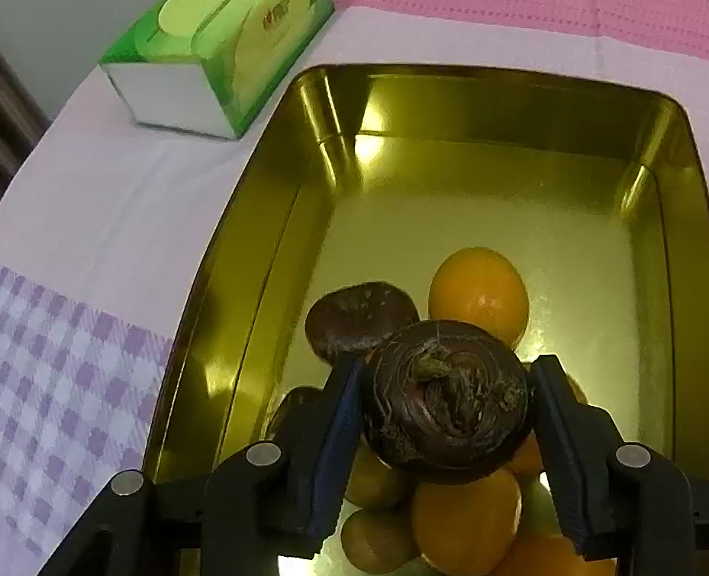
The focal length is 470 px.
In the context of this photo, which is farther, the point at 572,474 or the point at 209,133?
the point at 209,133

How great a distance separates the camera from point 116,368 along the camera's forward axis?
8.06 inches

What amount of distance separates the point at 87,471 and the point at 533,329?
0.21 meters

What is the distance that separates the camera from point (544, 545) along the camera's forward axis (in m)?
0.12

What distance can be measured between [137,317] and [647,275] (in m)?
0.24

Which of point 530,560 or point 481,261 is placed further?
point 481,261

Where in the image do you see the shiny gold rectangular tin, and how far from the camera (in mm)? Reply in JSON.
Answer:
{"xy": [704, 216], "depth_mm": 132}

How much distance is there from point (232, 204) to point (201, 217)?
2.81 inches

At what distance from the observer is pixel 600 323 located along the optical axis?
0.558ft

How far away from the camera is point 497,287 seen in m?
0.15

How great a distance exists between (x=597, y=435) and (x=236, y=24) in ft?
0.81

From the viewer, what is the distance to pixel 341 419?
0.316ft

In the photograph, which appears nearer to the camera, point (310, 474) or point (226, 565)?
point (226, 565)

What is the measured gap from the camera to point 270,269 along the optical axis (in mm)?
208

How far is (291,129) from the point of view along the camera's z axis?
0.20 m

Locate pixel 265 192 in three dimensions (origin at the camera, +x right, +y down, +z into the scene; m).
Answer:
(-0.039, -0.039, 0.194)

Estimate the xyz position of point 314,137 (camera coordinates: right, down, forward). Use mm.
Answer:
(-22, -74, 226)

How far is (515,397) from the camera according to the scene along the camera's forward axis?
0.10 metres
